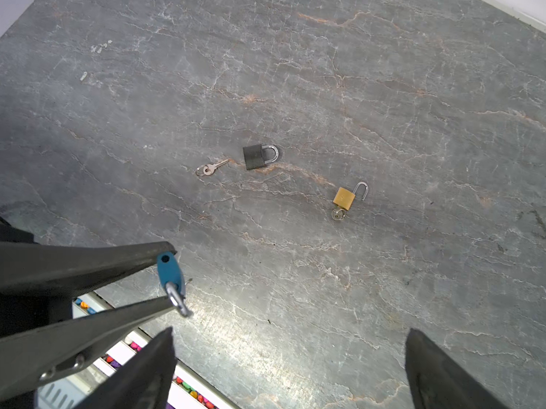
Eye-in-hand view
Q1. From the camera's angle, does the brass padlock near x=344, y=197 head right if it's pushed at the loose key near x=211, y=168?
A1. no

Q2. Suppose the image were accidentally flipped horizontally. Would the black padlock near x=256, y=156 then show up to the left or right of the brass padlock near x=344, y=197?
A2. right

